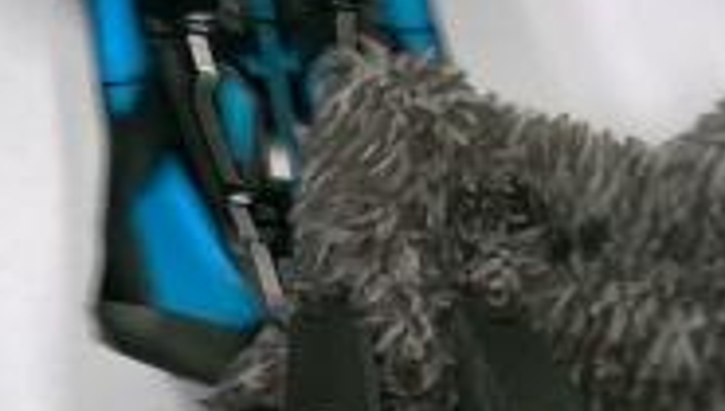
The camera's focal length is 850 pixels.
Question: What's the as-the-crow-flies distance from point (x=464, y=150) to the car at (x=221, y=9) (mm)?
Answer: approximately 62 millimeters

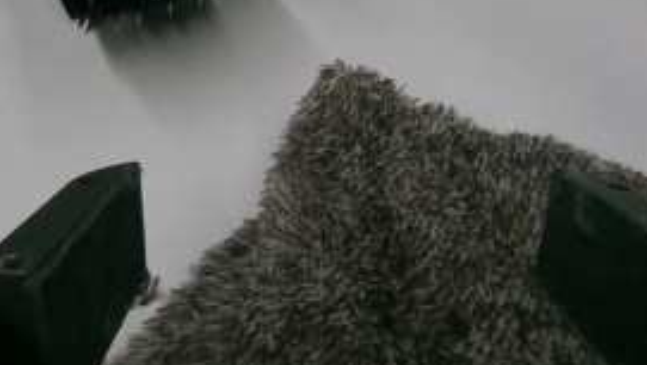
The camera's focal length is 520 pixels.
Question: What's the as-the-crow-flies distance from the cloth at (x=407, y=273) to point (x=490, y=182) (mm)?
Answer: approximately 37 millimeters

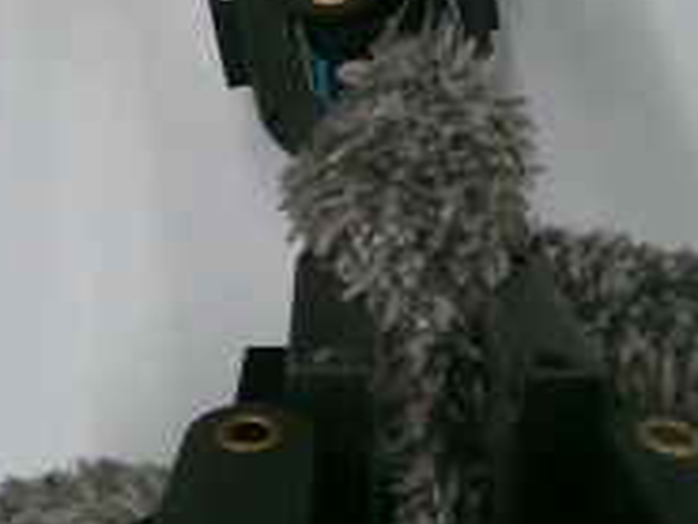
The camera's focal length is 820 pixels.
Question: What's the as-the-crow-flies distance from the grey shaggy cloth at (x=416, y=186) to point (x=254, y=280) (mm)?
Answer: approximately 108 millimeters

